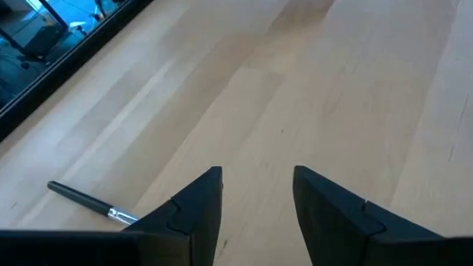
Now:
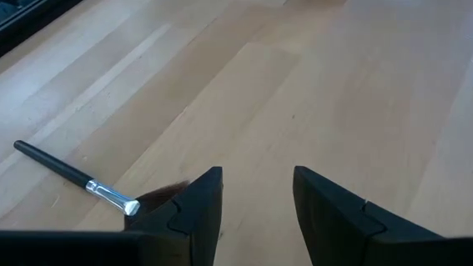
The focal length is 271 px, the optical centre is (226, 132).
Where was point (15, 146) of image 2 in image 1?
[48, 186]
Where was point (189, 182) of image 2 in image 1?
on the gripper
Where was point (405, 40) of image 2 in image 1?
[382, 45]
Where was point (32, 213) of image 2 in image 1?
hidden
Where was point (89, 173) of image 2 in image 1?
[110, 202]
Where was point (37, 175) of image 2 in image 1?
[68, 209]
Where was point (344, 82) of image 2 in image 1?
[327, 92]
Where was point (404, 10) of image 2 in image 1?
[379, 17]
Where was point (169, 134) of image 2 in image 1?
[176, 160]
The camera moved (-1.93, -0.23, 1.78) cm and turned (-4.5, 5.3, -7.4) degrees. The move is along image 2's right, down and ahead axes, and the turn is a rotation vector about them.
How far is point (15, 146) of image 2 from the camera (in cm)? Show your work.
Same point in image 1: (48, 186)
Lens distortion: small
Without the rotation = (48, 186) rotated by (4.5, -5.3, 7.4) degrees = (7, 141)
Disparity in x = 7 - 15 = -8 px, too small to triangulate
Estimated depth: about 19.7 cm
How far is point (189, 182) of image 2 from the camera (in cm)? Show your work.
Same point in image 1: it moves with the camera, so can't triangulate
Estimated depth: about 8.8 cm
